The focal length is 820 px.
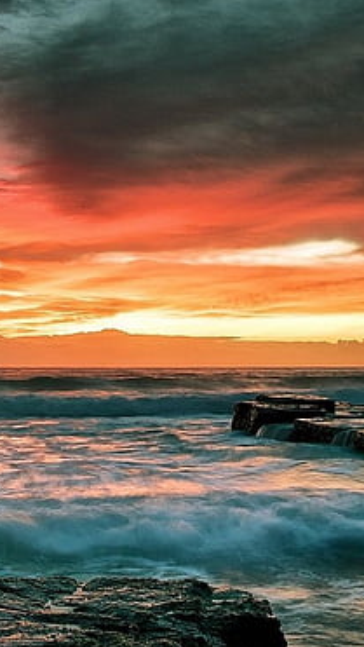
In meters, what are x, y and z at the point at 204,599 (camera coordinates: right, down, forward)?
(0.11, 1.29, 4.03)

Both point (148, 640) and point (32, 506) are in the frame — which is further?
point (32, 506)

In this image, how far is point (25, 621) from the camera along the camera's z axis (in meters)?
3.20

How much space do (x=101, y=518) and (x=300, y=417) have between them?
9.67 metres

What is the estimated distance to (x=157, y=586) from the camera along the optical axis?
4157mm

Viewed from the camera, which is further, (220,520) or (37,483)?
(37,483)

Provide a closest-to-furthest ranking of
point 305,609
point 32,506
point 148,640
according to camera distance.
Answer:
point 148,640, point 305,609, point 32,506

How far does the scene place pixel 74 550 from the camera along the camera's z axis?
9.12 metres

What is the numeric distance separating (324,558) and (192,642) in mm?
5363

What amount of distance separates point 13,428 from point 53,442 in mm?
6221

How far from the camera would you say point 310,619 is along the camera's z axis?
20.0 ft

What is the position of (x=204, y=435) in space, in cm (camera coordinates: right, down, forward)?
(59, 291, 2191)

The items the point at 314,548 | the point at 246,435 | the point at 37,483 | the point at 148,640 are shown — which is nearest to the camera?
the point at 148,640

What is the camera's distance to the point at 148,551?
29.7 feet

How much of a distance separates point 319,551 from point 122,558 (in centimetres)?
204

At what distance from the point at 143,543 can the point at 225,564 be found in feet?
4.13

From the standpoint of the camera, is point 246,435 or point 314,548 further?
point 246,435

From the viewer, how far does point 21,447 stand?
19858mm

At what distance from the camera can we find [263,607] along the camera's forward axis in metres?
4.02

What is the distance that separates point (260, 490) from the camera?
37.8ft

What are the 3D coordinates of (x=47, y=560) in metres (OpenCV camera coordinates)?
(-1.37, 2.42, 8.72)

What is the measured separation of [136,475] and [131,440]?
7.56 meters

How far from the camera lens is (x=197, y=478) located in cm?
1335
